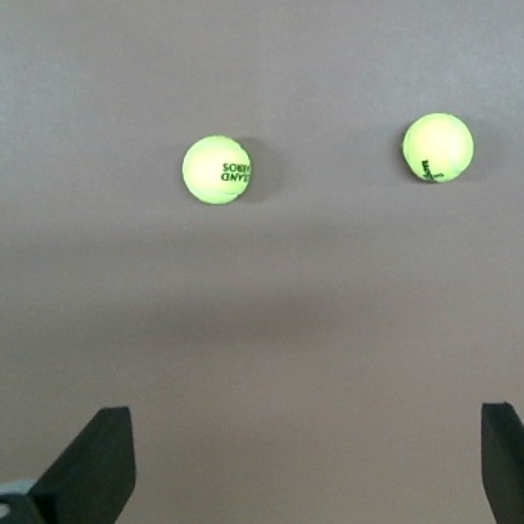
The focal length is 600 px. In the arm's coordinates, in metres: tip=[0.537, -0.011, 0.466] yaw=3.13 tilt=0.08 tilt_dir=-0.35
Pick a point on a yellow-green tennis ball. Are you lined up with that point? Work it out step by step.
Yellow-green tennis ball: pixel (437, 147)
Spot straight below the gripper: (366, 217)
Gap right in the image ~ 0.070 m
Gap up in the image ~ 0.072 m
Image right, in the arm's axes = (cos(yaw), sin(yaw)) = (cos(3.13), sin(3.13)) = (-1.000, 0.012)
Image up, in the arm's axes = (-sin(yaw), cos(yaw)) = (-0.012, -1.000)
Move = gap right * image right + gap up * image up = 0.070 * (-1.000, 0.012) + 0.072 * (-0.012, -1.000) = (-0.071, -0.071) m
New position = tip + move = (0.537, -0.011) + (-0.071, -0.071) = (0.466, -0.082) m
Length of the move = sqrt((-0.071)**2 + (-0.071)**2) = 0.100 m
Lined up (within 0.02 m)? 0.100 >= 0.02, so no
